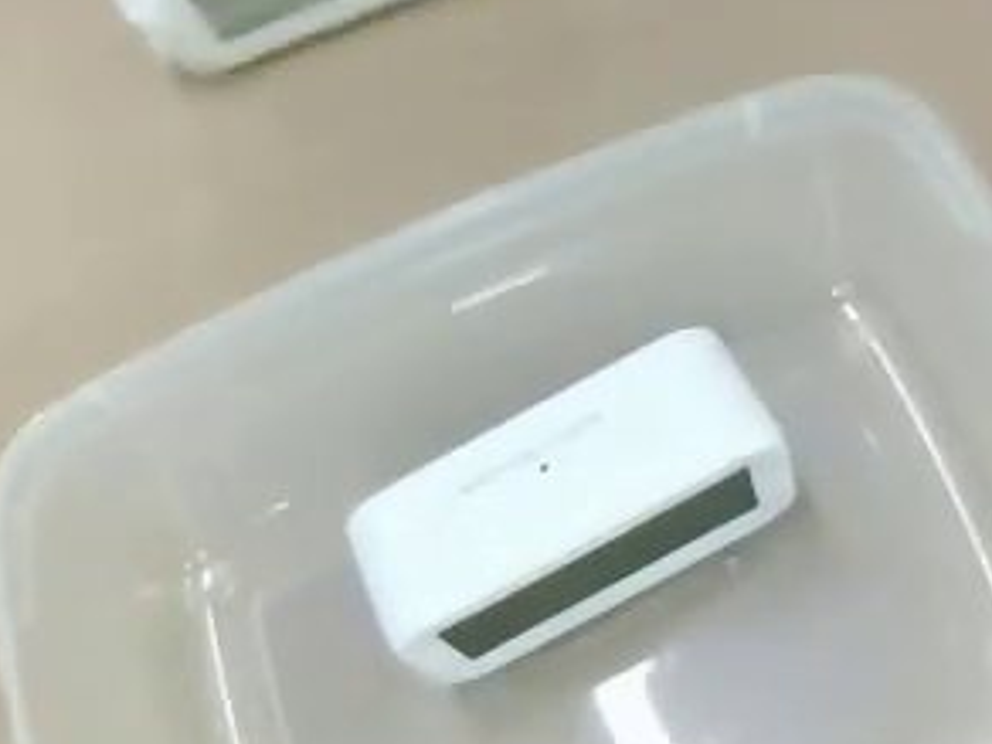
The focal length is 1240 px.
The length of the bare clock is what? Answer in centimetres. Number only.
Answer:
13
